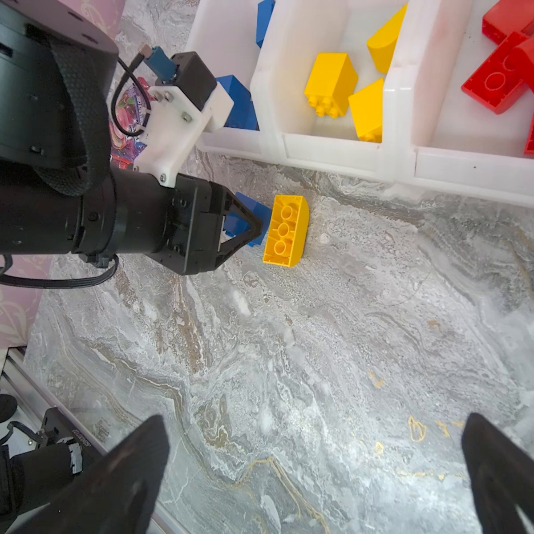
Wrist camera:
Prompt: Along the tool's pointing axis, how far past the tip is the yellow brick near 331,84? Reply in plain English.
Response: Ignoring sideways offset, the yellow brick near 331,84 is ahead of the fingertips along the gripper's axis by 0.248 m.

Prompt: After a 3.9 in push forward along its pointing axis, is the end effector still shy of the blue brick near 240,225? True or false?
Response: true

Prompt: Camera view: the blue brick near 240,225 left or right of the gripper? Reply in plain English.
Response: To reach the blue brick near 240,225, the hand has to go left.

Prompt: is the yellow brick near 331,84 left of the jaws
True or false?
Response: false

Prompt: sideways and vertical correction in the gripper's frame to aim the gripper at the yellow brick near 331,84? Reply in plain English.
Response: The sideways and vertical offset from the gripper's axis to the yellow brick near 331,84 is 0.017 m to the right and 0.101 m up.

